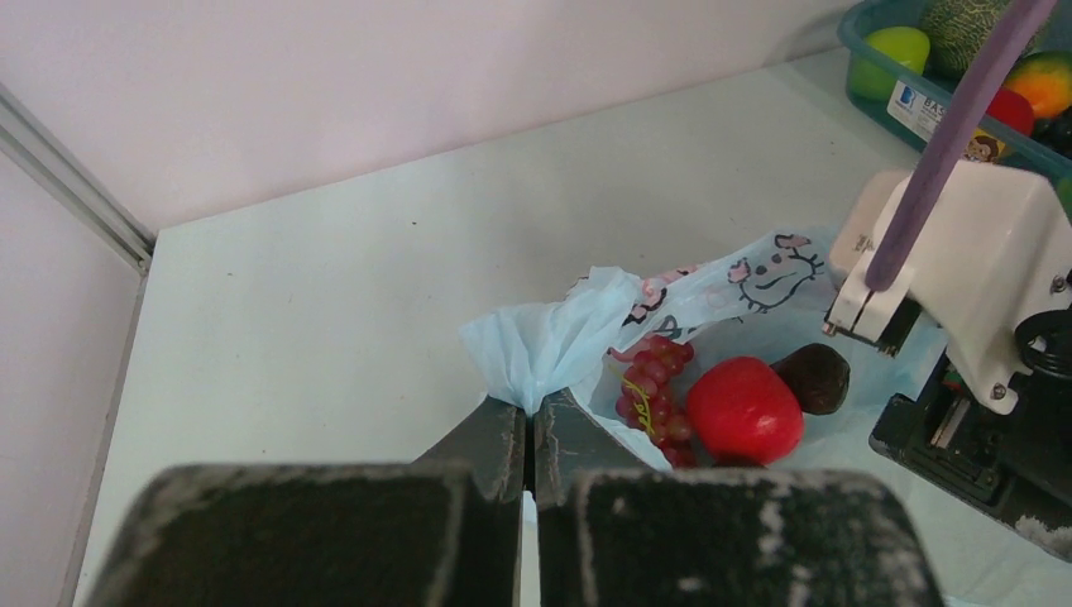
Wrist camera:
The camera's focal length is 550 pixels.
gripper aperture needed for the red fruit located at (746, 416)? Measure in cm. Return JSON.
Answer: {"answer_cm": 6.8}
